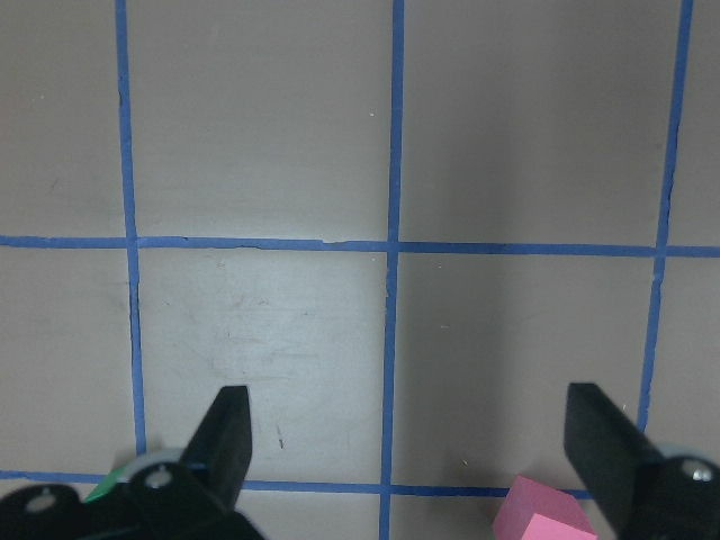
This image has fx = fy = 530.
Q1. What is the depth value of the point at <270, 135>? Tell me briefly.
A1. I'd say 46.0 cm.

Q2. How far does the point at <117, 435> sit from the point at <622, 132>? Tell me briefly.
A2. It's about 54.2 cm.

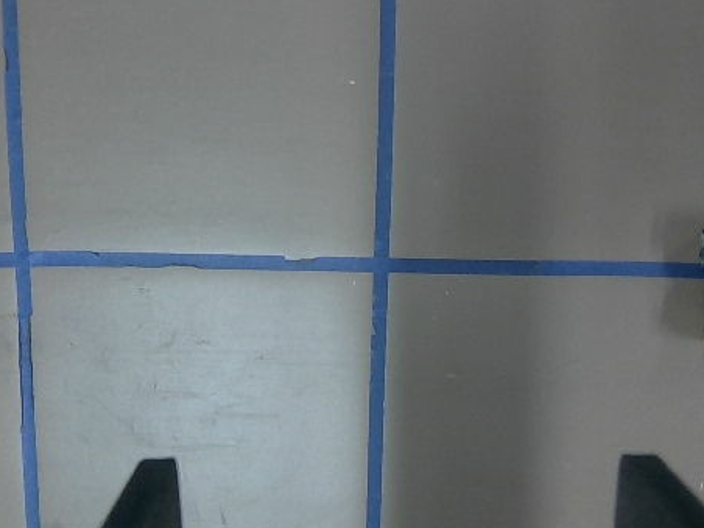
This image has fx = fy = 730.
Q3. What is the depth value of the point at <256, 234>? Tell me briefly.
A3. I'd say 47.4 cm.

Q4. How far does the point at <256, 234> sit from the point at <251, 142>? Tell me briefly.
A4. It's about 5.9 cm.

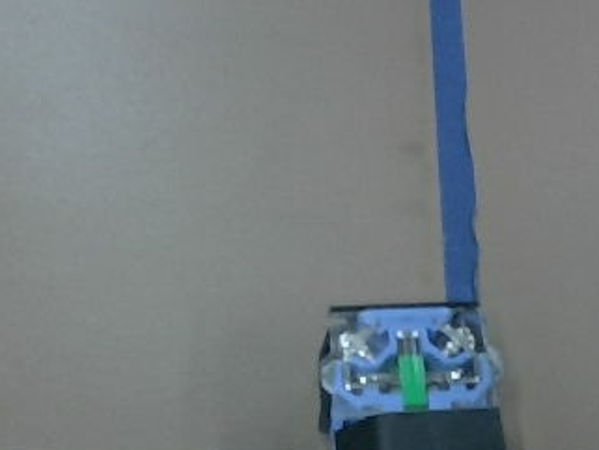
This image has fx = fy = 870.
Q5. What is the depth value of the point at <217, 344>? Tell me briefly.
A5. I'd say 20.9 cm.

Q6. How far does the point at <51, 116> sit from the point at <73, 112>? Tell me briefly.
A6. It's about 0.6 cm.

